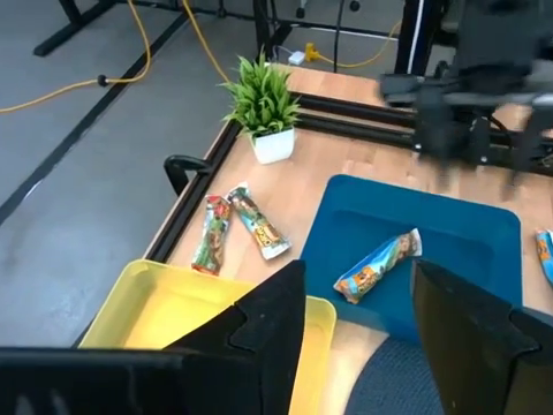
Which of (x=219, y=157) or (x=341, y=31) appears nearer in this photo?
(x=219, y=157)

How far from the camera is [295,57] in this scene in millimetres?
2376

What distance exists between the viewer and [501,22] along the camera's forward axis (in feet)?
0.859

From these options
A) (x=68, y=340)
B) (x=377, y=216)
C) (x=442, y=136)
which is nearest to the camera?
(x=442, y=136)

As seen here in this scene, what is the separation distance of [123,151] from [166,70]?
0.713 meters

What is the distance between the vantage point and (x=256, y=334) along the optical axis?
6.4cm

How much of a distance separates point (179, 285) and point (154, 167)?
58.92 inches

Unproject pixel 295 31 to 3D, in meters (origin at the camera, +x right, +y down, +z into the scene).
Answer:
(0.136, -1.216, 2.582)

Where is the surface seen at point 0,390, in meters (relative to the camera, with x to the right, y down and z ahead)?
(-0.027, 0.018, 0.040)

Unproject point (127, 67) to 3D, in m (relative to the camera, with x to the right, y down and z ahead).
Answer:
(-0.931, -0.881, 2.448)

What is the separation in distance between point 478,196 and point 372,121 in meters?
0.230

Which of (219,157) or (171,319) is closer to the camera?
(171,319)

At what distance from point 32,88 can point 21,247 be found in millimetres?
1208

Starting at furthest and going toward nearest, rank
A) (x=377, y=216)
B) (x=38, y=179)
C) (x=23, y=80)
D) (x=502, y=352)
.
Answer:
(x=23, y=80)
(x=38, y=179)
(x=377, y=216)
(x=502, y=352)

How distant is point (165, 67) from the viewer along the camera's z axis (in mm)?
2422

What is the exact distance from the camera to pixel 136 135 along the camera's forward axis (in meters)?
2.043

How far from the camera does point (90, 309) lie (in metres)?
1.454

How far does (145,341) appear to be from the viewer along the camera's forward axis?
0.466 meters

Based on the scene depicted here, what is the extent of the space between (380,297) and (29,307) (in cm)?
148.7

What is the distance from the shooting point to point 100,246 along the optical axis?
162.4 centimetres

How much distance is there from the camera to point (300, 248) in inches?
20.85

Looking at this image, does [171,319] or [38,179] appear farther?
[38,179]

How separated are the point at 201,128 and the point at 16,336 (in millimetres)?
1200
